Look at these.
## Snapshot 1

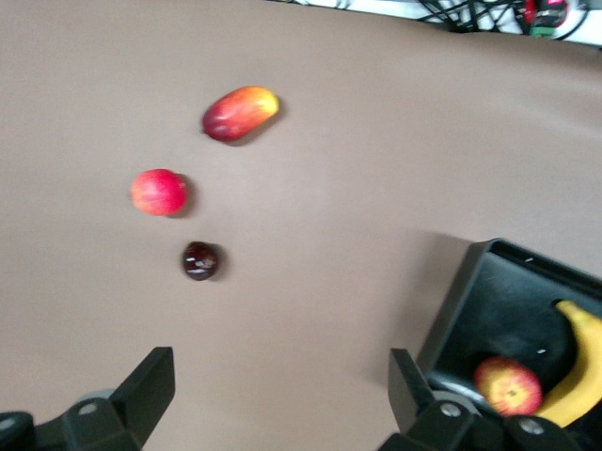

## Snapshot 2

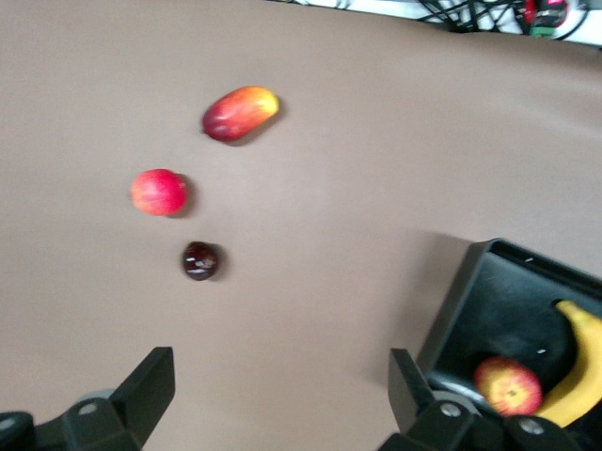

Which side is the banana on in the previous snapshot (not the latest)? Right.
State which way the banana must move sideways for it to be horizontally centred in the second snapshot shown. Left.
